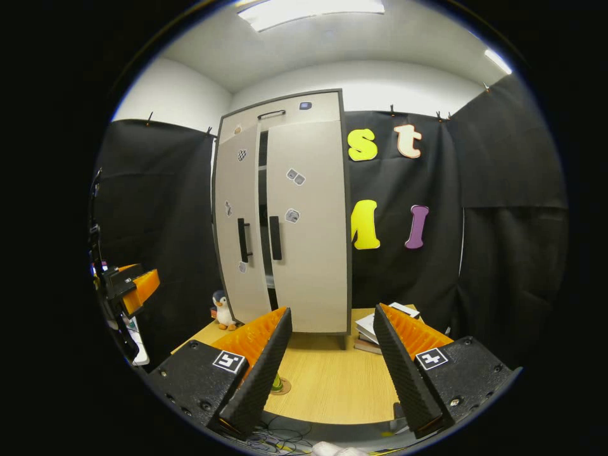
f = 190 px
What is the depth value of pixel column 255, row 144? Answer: 583 mm
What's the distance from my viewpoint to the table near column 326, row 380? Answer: 443 mm
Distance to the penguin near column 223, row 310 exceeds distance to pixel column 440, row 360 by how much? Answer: 754 mm
